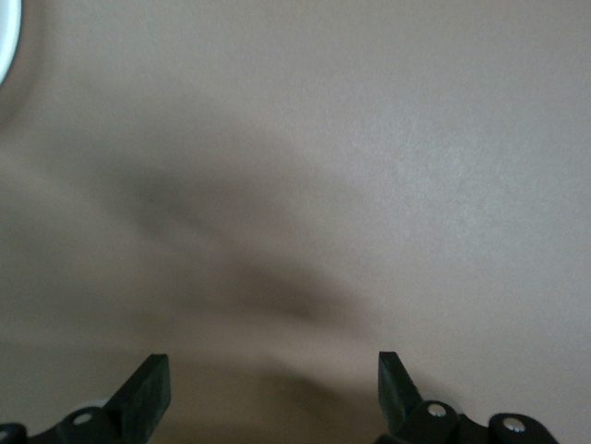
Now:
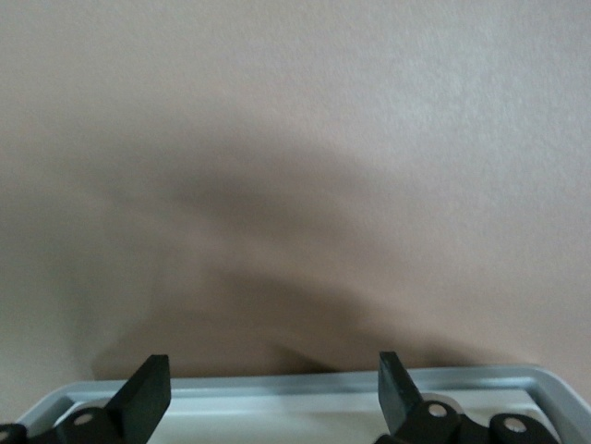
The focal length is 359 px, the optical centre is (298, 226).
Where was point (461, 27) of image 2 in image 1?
[433, 365]
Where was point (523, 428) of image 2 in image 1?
on the gripper
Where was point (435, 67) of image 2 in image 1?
hidden
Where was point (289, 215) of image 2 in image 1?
out of view
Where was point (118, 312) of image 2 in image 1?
out of view
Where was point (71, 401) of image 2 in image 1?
out of view
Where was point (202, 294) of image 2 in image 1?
out of view
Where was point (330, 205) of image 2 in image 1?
out of view
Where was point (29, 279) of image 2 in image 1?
out of view
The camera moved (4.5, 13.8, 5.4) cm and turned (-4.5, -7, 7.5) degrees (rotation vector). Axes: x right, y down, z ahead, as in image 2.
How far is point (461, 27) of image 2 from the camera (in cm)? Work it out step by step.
Same point in image 1: (433, 365)
Lens distortion: small
Without the rotation = (433, 365) rotated by (4.5, 7, -7.5) degrees = (498, 318)
Parallax in y = 318 − 27 = 291 px
Pixels from centre = 318 − 226 = 92 px
Depth = (focal length × move down − pixels from centre × move ahead) / parallax = (359 × 13.8 − 92 × 5.4) / 291 = (4954.2 − 496.8) / 291 = 4457.4 / 291 = 15.3 cm
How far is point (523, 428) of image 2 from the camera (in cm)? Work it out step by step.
Same point in image 1: it moves with the camera, so can't triangulate
Estimated depth ≈ 9.2 cm
